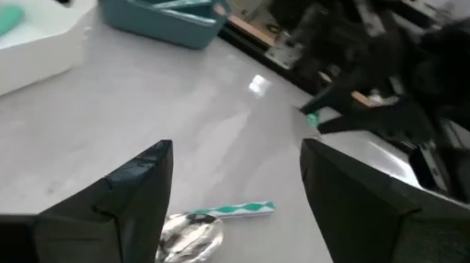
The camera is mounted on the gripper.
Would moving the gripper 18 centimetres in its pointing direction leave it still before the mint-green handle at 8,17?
yes
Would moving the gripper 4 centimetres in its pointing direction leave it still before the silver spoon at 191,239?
yes
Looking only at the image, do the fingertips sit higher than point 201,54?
No.
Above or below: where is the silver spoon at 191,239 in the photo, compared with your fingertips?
The silver spoon at 191,239 appears below the fingertips in the photo.
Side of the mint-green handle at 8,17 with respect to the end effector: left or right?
My answer: left.
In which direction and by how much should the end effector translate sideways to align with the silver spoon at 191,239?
Around 2 centimetres left.
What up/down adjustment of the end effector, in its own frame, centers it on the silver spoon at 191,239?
For the arm to point straight at the silver spoon at 191,239, its up/down shift in the tool frame is 12 centimetres down.
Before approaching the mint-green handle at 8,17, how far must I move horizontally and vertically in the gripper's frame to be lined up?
The gripper should go 23 centimetres left and 3 centimetres up.
